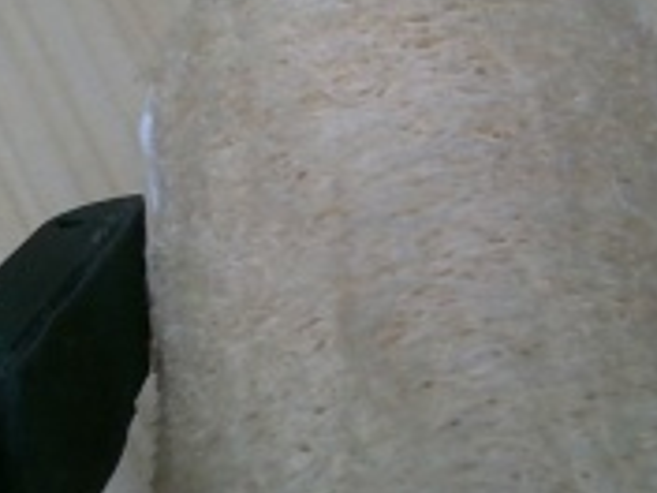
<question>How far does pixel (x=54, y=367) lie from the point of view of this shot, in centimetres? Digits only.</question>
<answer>7.1</answer>
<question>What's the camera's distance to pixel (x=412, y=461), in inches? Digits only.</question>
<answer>2.5</answer>
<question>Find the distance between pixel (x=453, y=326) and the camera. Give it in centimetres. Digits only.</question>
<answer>6.7</answer>
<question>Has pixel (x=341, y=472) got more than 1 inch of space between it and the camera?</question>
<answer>yes</answer>
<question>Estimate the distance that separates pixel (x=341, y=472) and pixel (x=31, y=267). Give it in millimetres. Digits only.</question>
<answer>36</answer>
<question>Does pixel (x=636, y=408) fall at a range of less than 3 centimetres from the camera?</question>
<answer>no</answer>
